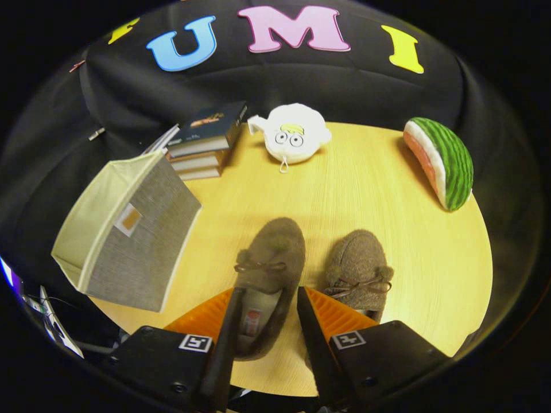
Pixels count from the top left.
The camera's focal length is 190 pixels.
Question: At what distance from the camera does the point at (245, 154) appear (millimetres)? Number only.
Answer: 489

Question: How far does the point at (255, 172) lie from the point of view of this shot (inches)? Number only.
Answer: 17.0

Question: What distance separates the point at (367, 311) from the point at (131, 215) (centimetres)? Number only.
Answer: 32.4

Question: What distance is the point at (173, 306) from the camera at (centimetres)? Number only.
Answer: 24.8

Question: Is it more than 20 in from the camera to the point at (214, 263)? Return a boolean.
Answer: false

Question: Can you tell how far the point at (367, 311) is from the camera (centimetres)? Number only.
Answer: 15.6

